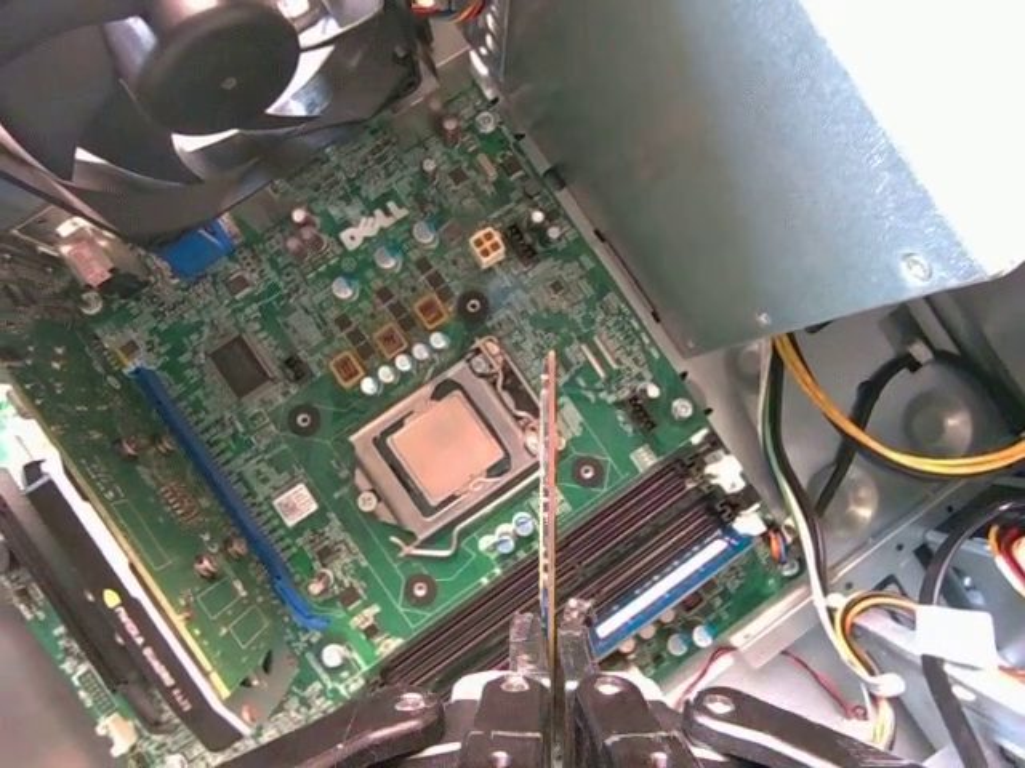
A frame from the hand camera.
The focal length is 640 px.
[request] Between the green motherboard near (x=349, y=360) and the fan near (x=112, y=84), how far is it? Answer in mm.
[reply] approx 113 mm
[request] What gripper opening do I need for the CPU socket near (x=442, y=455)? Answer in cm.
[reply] About 7.0 cm.
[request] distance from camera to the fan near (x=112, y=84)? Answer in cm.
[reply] I'd estimate 13.1 cm.
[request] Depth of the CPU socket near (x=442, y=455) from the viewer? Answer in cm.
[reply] Roughly 22.9 cm.
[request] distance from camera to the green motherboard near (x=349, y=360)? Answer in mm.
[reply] Its depth is about 228 mm.
